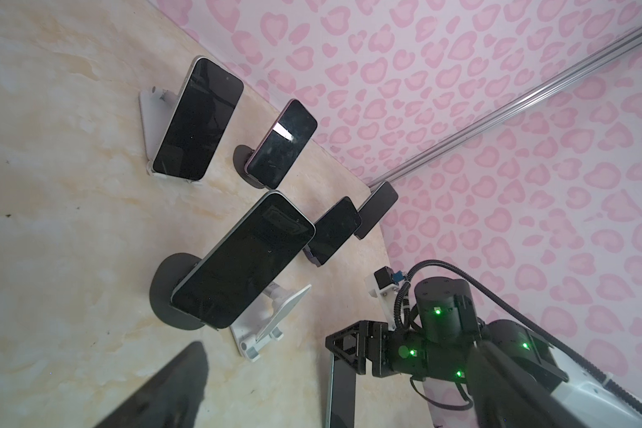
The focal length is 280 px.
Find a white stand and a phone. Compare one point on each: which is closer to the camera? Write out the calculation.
White stand: at (255, 327), depth ≈ 38.1 cm
Phone: at (228, 279), depth ≈ 28.5 cm
Depths: 28.5 < 38.1
Closer to the camera: phone
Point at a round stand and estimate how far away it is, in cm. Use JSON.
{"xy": [175, 267], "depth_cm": 33.2}
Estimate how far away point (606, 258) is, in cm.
67.7
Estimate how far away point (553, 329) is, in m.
0.69
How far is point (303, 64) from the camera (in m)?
0.67
